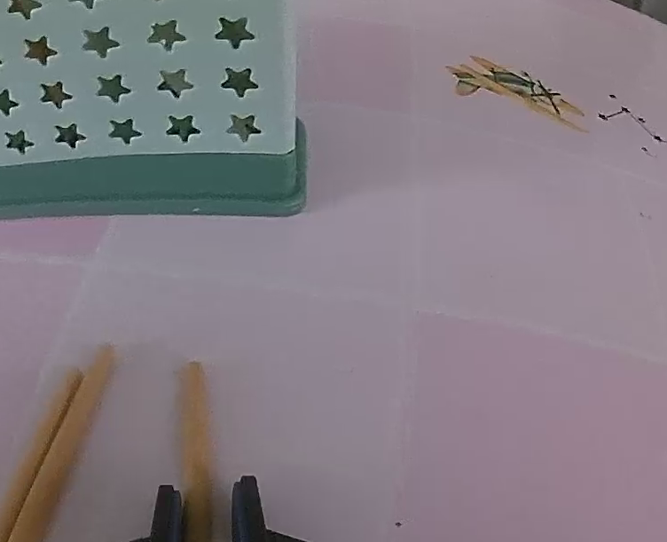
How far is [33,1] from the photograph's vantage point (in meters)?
0.117

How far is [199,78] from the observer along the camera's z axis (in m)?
0.144

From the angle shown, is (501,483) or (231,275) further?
(231,275)

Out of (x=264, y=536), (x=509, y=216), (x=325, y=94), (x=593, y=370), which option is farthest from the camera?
(x=325, y=94)

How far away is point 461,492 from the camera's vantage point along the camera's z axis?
128 mm

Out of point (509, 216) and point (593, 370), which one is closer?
point (593, 370)

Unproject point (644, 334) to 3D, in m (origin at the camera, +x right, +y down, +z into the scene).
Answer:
(0.109, 0.016, 0.167)

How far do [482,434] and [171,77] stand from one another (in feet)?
0.421

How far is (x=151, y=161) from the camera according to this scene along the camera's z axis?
16.5 cm

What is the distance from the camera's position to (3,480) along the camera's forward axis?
11.5 cm

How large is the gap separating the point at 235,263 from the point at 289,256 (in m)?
0.017

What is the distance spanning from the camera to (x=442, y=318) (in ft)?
0.529

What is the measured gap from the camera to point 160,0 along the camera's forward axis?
0.407ft

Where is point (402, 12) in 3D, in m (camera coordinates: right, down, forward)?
(0.048, -0.154, 0.300)

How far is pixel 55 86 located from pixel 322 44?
15.6 centimetres

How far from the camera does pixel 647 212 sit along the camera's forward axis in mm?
208

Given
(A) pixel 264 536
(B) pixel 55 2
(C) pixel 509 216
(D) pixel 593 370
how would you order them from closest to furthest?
(A) pixel 264 536
(B) pixel 55 2
(D) pixel 593 370
(C) pixel 509 216

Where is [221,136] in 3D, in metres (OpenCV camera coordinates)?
(-0.032, -0.041, 0.160)

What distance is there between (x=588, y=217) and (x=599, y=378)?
72mm

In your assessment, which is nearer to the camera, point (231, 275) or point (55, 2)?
point (55, 2)

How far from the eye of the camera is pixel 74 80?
14.0 centimetres

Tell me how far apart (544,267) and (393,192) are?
5.9cm

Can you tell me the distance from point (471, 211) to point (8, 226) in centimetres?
16.6
